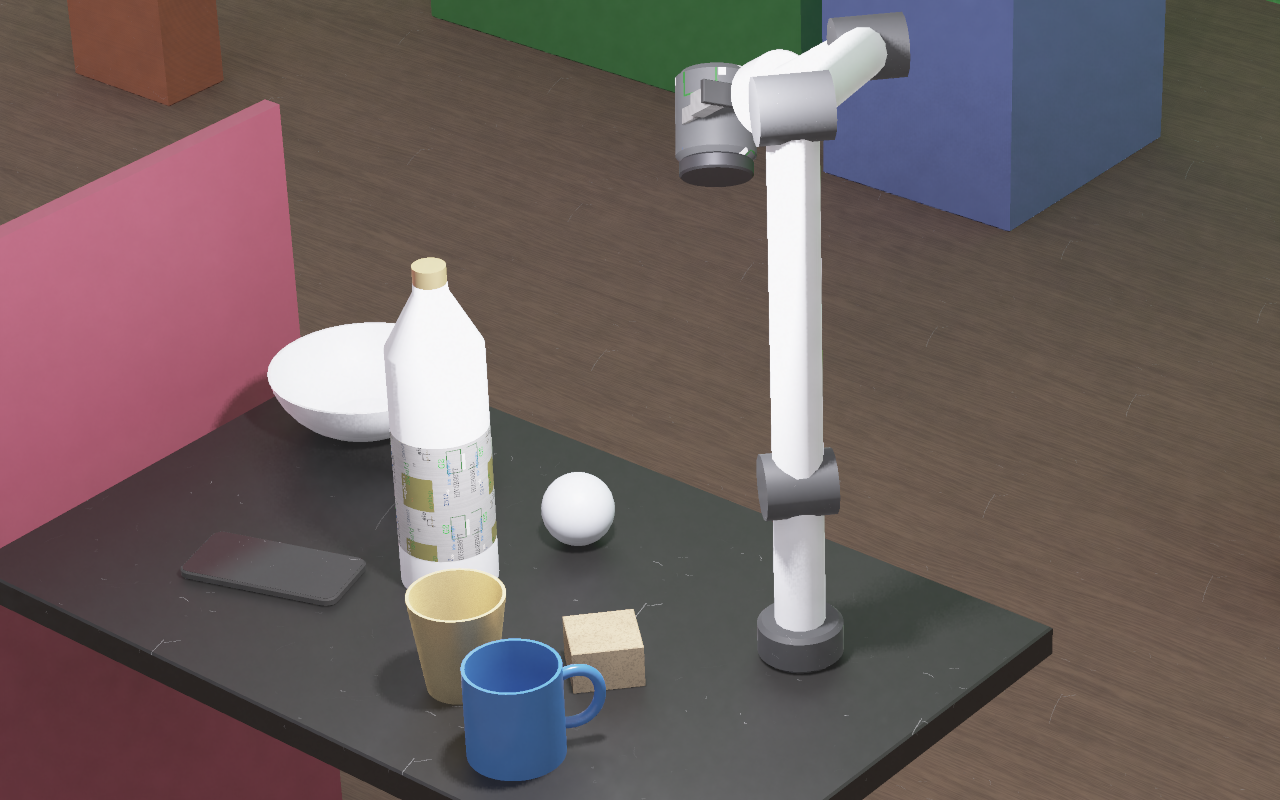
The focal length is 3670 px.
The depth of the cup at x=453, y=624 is 3.05 m.
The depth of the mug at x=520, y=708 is 2.97 m.
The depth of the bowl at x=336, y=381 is 3.58 m.
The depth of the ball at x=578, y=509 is 3.28 m.
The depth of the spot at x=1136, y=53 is 5.34 m.
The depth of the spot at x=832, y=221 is 5.27 m.
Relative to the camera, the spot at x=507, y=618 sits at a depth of 3.22 m.
